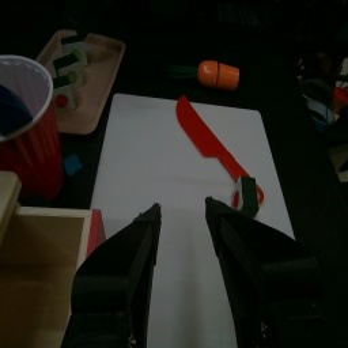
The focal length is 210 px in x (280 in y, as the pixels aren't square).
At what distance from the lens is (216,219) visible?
0.396 feet

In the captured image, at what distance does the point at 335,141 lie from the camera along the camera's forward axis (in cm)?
62.0

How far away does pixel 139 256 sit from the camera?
0.093 meters

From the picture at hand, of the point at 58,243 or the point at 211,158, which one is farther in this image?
the point at 211,158

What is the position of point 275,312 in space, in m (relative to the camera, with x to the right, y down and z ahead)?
(0.033, 0.033, 0.068)

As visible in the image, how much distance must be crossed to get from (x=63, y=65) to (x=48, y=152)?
0.163m

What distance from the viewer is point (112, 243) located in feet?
0.307

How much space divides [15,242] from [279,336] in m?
0.205

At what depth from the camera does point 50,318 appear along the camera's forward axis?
19.5cm

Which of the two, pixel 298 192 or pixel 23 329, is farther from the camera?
pixel 298 192

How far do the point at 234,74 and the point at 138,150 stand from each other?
8.10 inches

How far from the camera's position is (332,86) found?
705 mm

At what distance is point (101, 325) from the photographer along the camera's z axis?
6.9cm

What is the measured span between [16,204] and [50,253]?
54 mm

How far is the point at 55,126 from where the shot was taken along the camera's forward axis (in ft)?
0.715

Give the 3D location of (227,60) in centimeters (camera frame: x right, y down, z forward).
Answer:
(11.4, -18.8, 44.6)

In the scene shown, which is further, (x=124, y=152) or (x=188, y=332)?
(x=124, y=152)
